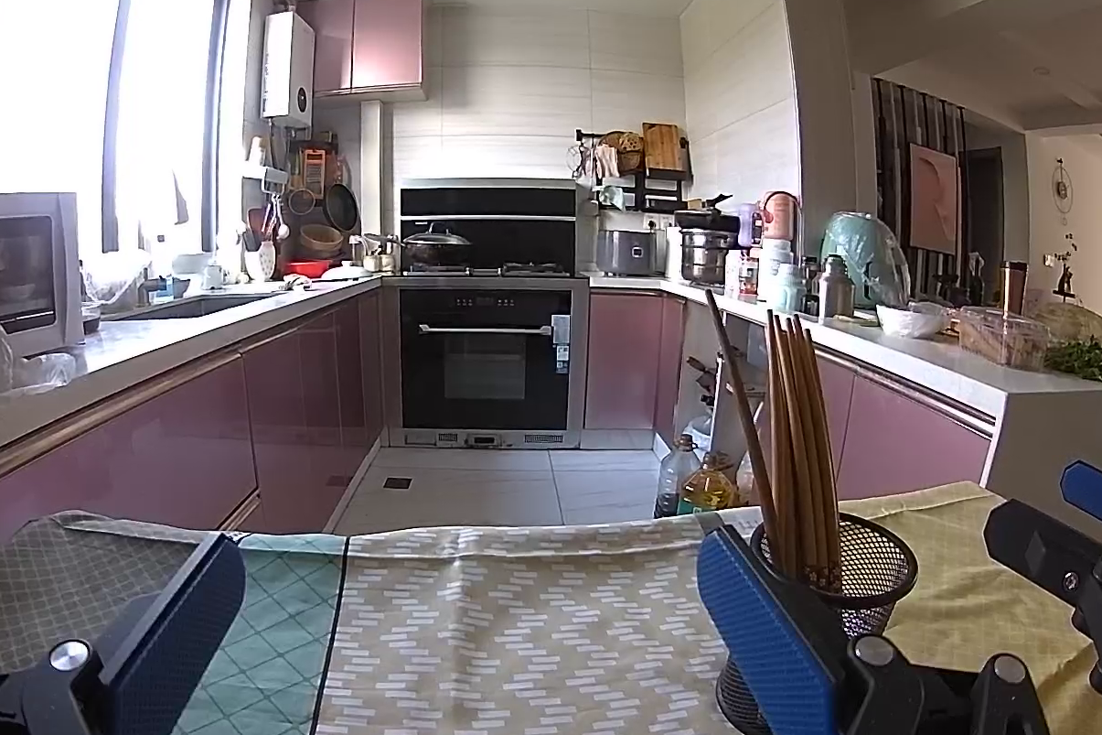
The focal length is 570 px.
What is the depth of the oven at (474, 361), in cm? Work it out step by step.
Real size ≈ 87.7 cm
Endpoints: (387, 360), (585, 363)
Apparent size = sqrt((585 - 387)^2 + (363 - 360)^2) = 198 px
Depth = focal length * real size / apparent size = 570 * 87.7 / 198 = 252.5 cm
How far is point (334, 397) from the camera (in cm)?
182.0
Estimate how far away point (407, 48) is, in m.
2.442
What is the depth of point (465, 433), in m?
2.576
